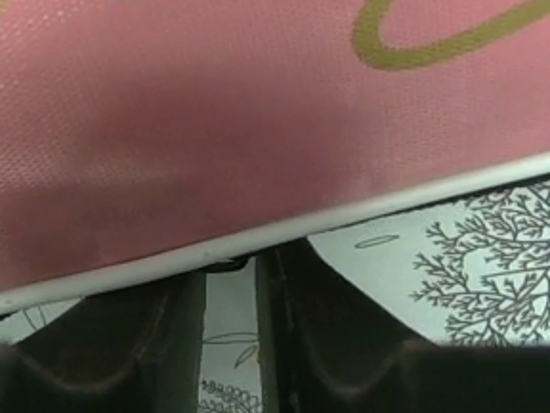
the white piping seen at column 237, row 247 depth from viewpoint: 11 centimetres
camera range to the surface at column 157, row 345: 8 centimetres
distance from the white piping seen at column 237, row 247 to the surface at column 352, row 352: 3 centimetres
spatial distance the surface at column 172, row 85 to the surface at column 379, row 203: 3 centimetres
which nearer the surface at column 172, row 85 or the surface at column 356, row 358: the surface at column 356, row 358
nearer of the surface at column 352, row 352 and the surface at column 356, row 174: the surface at column 352, row 352
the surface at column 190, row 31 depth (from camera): 10 centimetres
